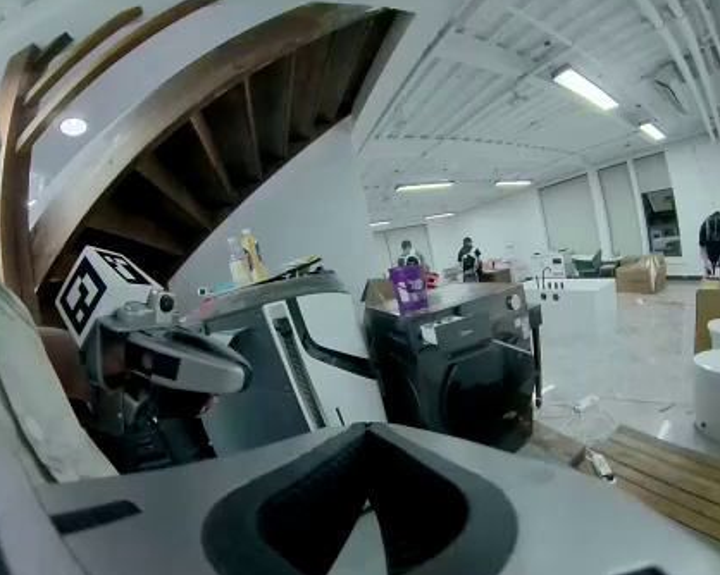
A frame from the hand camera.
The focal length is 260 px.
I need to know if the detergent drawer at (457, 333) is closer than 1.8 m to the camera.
Yes
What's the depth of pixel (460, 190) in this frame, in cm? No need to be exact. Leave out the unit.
534
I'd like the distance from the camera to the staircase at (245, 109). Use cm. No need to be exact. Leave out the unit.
113
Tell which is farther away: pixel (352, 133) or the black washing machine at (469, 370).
pixel (352, 133)
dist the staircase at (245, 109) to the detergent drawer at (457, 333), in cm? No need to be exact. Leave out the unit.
143
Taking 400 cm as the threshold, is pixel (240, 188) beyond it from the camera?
No
